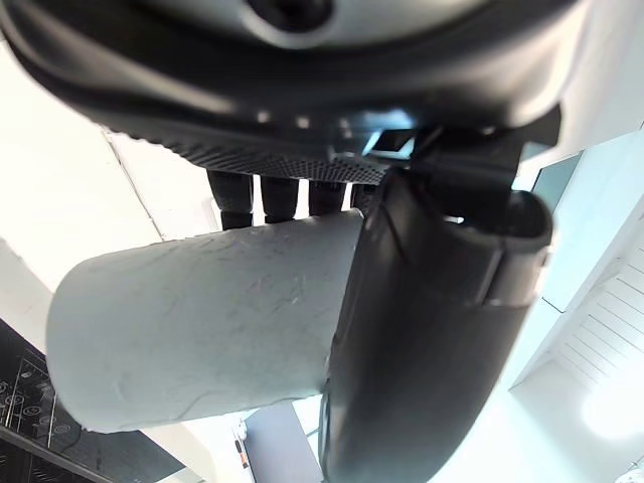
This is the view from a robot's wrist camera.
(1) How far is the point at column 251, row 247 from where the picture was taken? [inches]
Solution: 4.0 inches
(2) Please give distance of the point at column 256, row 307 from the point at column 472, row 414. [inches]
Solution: 2.4 inches
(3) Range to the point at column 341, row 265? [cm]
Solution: 9.5 centimetres
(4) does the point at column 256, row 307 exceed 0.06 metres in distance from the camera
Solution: yes
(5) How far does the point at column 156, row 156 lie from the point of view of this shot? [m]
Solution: 0.703 metres
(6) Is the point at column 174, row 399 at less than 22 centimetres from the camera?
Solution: yes
